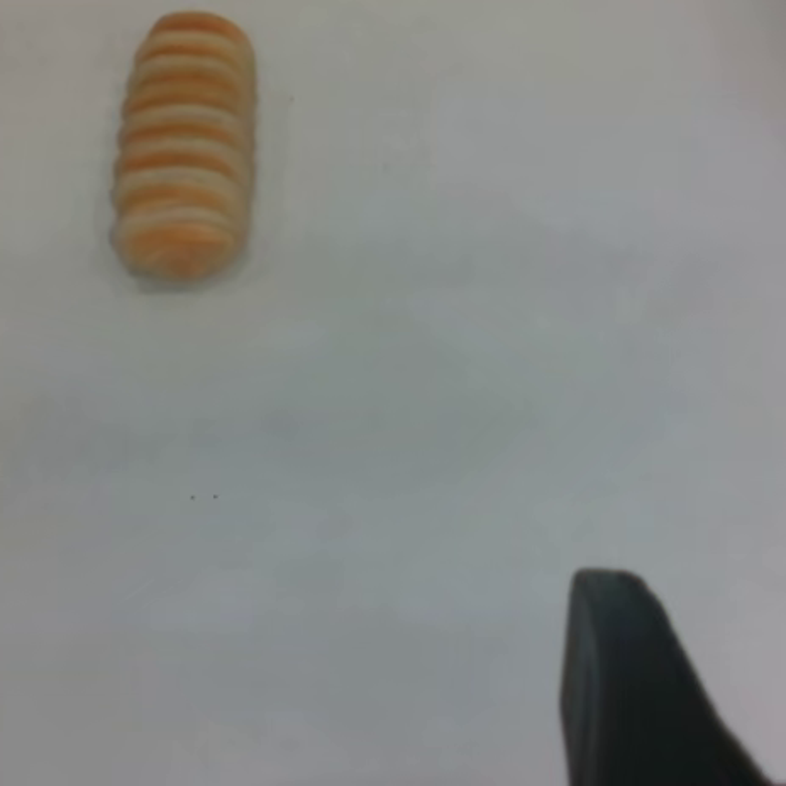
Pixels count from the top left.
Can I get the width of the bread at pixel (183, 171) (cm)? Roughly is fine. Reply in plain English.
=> Just about 6 cm.
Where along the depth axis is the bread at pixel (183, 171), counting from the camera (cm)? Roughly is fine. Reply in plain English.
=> I'd estimate 47 cm.
